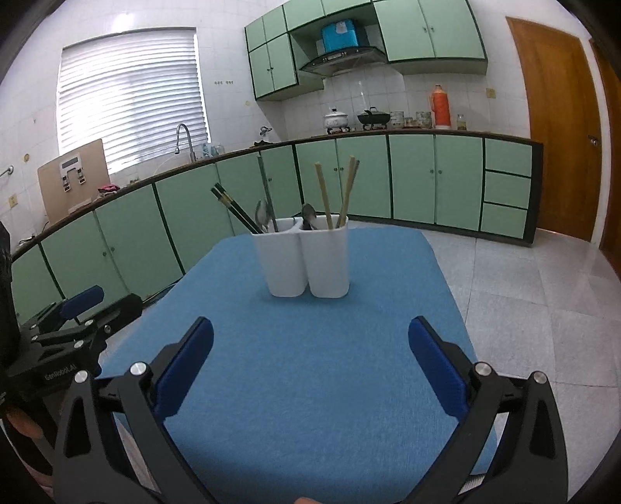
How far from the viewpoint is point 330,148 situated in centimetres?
193.0

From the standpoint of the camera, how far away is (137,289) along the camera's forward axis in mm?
1250

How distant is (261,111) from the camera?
234.4 centimetres

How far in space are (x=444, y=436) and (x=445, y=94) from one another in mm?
1872

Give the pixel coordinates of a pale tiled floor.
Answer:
(543,302)

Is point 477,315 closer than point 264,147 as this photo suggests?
Yes

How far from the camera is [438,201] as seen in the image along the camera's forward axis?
158.0cm

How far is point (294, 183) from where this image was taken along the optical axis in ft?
7.441

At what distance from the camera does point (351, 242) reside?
1.883 ft

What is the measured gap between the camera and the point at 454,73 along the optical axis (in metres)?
1.339

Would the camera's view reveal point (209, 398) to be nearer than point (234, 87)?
Yes

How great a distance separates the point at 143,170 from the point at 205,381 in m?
2.002

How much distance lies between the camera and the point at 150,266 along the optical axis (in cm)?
131.4

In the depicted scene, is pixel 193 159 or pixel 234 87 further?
pixel 234 87

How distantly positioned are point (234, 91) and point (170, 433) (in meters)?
2.748

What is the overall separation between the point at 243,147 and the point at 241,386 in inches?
98.48

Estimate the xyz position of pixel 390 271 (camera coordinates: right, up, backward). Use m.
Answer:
(0.148, -0.033, -0.438)

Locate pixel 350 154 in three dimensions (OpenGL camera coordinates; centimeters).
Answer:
(31.5, 83.3, -184.7)
